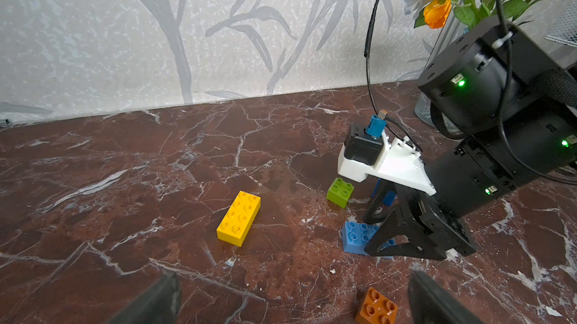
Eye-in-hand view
Which direction, up or down in its own view, must the hand go to point right at the small orange brick at x=377, y=314? -> Down
What is the fingertip distance to the small blue cube brick at x=357, y=232? Round it. -> 22 centimetres
How far would my fingertips travel in a straight line to get to the small green brick at x=341, y=190? Round it. -> 26 centimetres
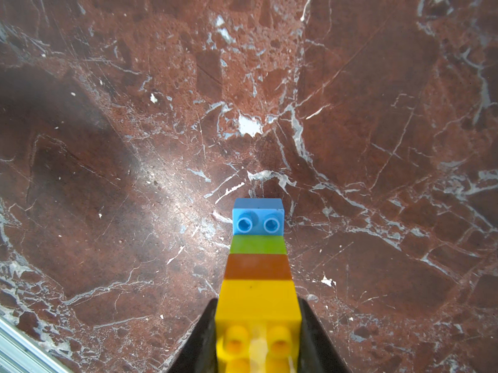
What is the fingertip distance to the yellow brick? Round it. -> 2 centimetres
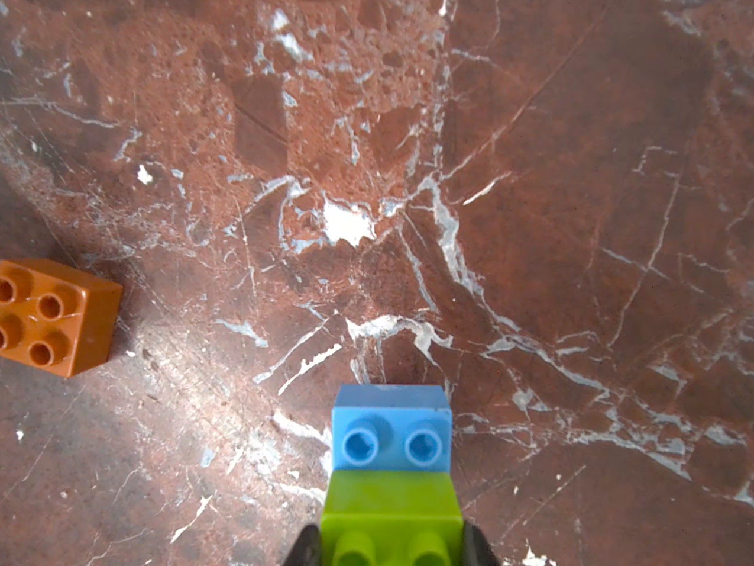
What is the fingertip distance to the small green lego brick at x=390, y=517? Round it. -> 1 centimetre
